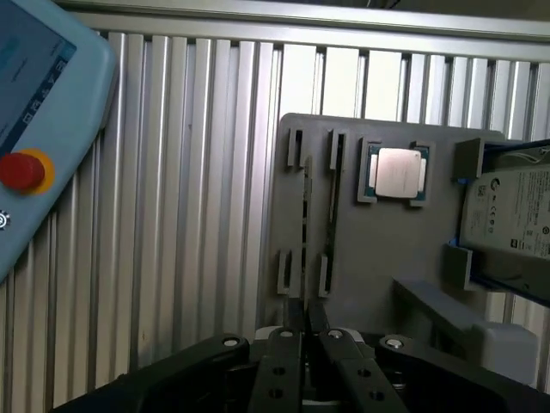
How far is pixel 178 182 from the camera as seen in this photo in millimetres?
315

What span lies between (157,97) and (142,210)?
106 millimetres

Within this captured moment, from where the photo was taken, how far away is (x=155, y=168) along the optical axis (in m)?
0.314

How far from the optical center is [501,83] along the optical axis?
314 mm

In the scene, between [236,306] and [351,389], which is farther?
[236,306]

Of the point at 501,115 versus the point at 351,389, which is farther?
the point at 501,115

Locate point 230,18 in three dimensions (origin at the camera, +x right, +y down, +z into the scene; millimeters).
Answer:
(-40, -178, 311)

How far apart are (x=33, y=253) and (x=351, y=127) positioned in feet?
1.046

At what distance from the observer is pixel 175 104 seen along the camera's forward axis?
0.312 meters

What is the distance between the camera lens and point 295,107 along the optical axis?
31.3 cm

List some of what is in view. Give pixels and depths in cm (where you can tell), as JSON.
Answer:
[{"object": "ram", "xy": [305, 220]}, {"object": "grey holder tray", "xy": [378, 249], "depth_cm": 31.1}]

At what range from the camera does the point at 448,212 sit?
31.0 centimetres

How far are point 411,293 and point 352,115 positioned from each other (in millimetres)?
165

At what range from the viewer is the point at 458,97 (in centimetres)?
31.4

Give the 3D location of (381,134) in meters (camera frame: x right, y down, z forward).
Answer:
(0.097, -0.069, 0.306)

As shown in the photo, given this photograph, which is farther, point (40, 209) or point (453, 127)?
point (453, 127)

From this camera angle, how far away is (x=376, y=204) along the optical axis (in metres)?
0.309

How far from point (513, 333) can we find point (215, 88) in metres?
0.288
